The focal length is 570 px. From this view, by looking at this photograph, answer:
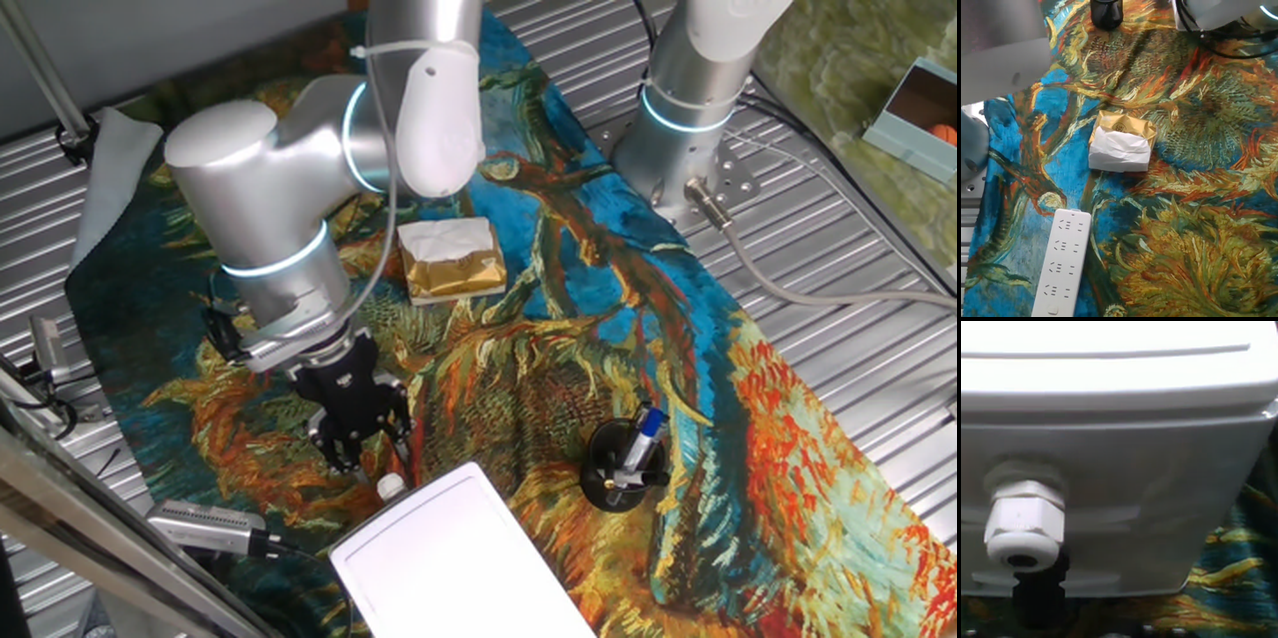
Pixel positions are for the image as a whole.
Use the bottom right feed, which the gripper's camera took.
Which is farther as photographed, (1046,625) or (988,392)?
(1046,625)

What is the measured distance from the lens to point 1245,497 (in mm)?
400

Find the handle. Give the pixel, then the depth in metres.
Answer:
(1023, 527), 0.192 metres

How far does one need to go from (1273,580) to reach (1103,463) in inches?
8.01

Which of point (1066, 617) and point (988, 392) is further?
point (1066, 617)

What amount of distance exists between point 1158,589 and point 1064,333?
0.692ft

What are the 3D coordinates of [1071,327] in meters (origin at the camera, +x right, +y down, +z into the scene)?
(-0.016, -0.051, 0.192)

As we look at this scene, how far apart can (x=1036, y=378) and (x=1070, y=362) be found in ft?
0.042

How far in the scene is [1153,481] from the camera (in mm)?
224

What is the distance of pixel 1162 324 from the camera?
0.197 metres

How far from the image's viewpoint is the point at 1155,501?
0.241 m

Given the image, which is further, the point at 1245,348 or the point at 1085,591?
the point at 1085,591

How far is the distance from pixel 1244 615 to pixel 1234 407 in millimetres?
201

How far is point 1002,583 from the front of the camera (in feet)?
1.101

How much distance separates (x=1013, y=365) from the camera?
18.3cm

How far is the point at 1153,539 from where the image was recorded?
28.2cm

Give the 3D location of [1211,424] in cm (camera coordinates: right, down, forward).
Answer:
(3.1, -1.9, 19.5)

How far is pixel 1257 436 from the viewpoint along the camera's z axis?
0.208m
